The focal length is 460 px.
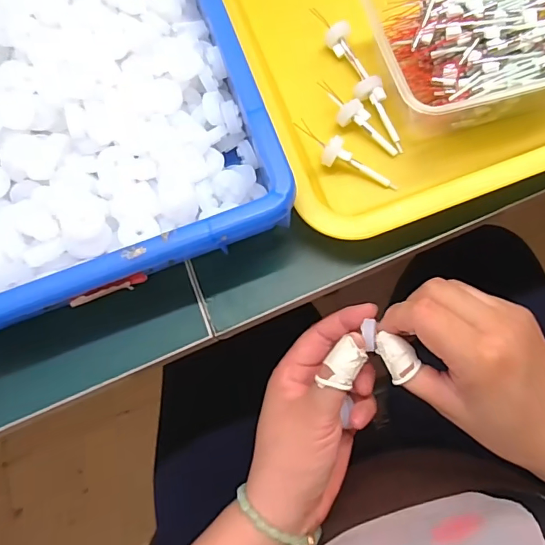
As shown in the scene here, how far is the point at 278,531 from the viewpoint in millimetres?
302

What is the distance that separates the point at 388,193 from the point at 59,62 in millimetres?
222

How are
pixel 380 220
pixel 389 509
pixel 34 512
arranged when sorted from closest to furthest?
pixel 380 220 → pixel 389 509 → pixel 34 512

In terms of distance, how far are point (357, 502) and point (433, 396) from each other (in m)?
0.113

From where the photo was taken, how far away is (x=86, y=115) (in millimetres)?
275

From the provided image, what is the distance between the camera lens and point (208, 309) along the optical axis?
293mm

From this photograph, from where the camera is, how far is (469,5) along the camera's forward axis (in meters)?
0.261

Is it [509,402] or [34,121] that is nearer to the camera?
[509,402]

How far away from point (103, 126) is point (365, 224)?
167mm

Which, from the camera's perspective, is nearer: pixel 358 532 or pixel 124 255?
pixel 124 255

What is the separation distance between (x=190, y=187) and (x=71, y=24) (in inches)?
5.12

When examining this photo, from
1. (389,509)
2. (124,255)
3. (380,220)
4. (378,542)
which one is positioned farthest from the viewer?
(389,509)

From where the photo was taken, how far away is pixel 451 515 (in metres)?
0.299

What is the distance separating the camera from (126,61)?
0.931 feet

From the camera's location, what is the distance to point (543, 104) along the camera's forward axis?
29.4 cm

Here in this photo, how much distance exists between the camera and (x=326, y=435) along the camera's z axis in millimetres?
301

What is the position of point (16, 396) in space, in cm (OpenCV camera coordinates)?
(-15.5, 7.2, 31.4)

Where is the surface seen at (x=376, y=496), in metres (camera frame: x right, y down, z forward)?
(0.075, 0.153, 0.348)

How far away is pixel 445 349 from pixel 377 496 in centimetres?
14.3

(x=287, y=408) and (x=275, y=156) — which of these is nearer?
(x=275, y=156)

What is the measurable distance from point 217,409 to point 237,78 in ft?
1.138

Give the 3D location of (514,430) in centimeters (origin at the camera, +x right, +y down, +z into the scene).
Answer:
(13.1, 8.2, 25.5)

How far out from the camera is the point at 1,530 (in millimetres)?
986
